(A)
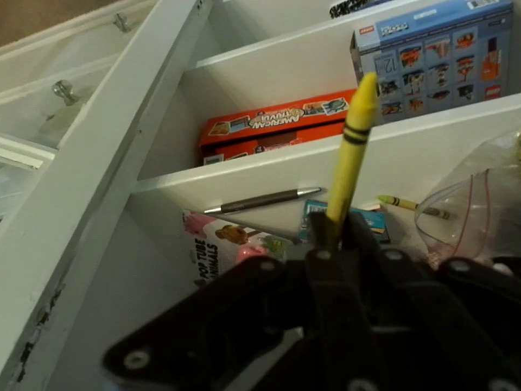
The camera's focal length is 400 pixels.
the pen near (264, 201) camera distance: 0.44 m
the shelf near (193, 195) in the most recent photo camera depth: 0.45 m
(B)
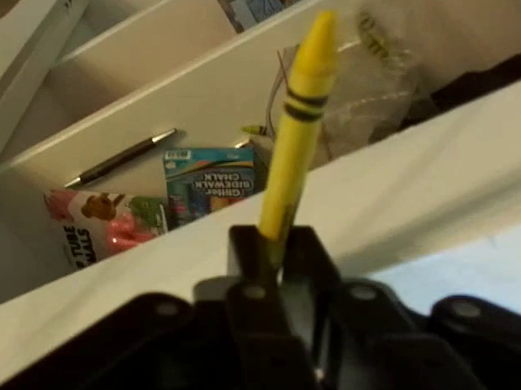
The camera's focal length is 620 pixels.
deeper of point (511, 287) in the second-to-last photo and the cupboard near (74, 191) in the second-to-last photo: The cupboard near (74, 191) in the second-to-last photo
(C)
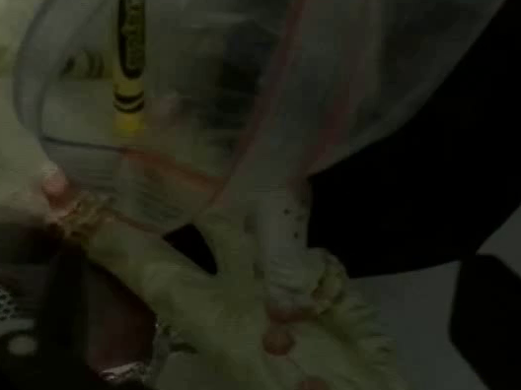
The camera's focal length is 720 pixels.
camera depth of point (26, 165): 0.23 m
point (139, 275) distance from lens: 0.25 m
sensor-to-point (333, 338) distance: 0.24 m
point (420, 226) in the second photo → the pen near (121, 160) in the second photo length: 0.45 m
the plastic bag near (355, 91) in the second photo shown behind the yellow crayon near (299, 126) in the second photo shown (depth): 0.41 m
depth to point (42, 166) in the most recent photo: 0.24 m
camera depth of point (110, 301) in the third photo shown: 0.26 m
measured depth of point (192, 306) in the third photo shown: 0.25 m
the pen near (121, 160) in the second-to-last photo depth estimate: 0.60 m
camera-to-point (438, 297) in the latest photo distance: 0.48 m
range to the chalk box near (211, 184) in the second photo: 0.60 m
